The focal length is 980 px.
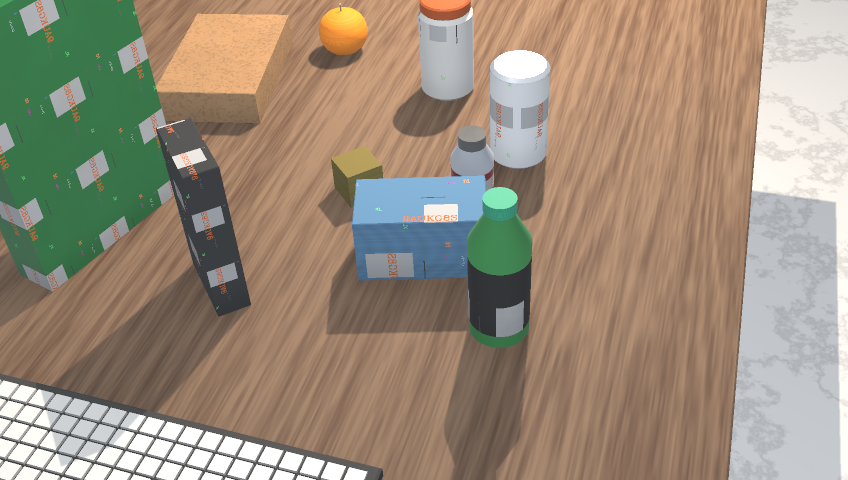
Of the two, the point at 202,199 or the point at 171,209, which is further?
the point at 171,209

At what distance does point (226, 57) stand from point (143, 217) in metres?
0.276

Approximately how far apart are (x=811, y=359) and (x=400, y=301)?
3.252 feet

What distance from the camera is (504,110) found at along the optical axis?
42.43 inches

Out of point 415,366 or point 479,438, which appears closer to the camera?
point 479,438

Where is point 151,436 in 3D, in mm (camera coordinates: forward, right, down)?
(848, -236, 170)

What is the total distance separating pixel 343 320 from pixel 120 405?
22.2 centimetres

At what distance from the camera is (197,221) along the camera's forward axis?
35.07 inches

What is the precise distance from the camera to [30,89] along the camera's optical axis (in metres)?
0.902

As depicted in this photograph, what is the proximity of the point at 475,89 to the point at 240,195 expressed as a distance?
34.1 cm

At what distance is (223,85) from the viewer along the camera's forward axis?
1209 millimetres

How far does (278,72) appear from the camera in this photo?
129.6 centimetres

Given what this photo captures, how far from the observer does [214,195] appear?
0.882 m

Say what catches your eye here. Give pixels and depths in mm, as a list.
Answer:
- can (519, 108): 1069 mm
- bottle (499, 272): 860 mm

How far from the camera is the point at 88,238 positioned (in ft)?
3.372

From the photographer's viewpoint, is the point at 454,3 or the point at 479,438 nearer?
the point at 479,438

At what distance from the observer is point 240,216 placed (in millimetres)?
1088

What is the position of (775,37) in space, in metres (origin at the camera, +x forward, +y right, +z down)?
(2.465, 0.886, -0.510)
